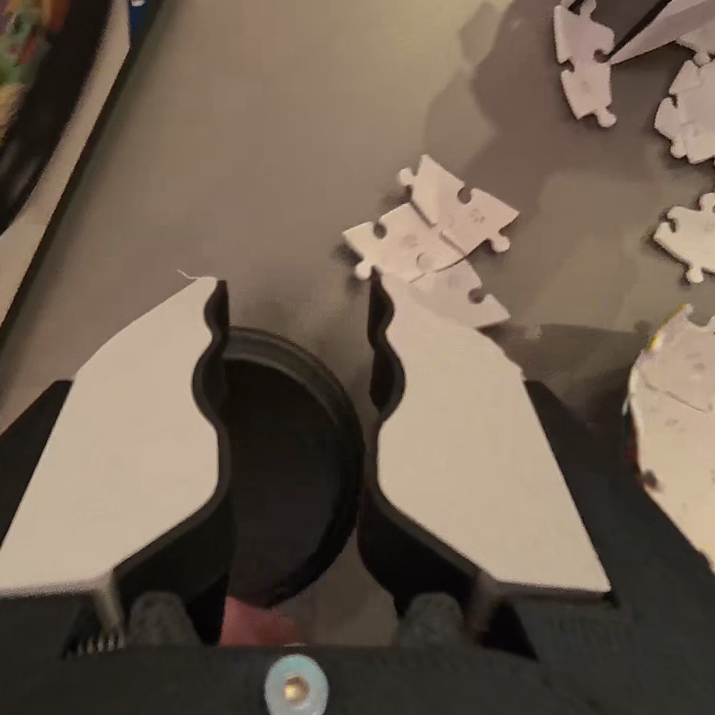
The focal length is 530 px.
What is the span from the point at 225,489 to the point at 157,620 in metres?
0.019

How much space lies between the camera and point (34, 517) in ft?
0.217

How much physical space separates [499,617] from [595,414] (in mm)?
152

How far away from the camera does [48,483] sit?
0.230ft

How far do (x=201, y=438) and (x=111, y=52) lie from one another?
0.130 meters

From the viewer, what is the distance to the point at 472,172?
0.191 metres

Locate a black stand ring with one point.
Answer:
[284, 444]

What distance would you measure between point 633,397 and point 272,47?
0.160 metres

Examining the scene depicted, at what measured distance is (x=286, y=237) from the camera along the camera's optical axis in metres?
0.175

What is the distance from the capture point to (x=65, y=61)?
128 mm

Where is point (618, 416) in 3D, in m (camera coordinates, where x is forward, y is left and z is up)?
(0.204, -0.092, -0.020)

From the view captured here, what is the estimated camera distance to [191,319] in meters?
0.105

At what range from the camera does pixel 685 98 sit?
208mm

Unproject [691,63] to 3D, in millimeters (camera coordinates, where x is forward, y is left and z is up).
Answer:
(208, -124, 112)

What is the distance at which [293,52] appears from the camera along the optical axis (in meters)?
0.176
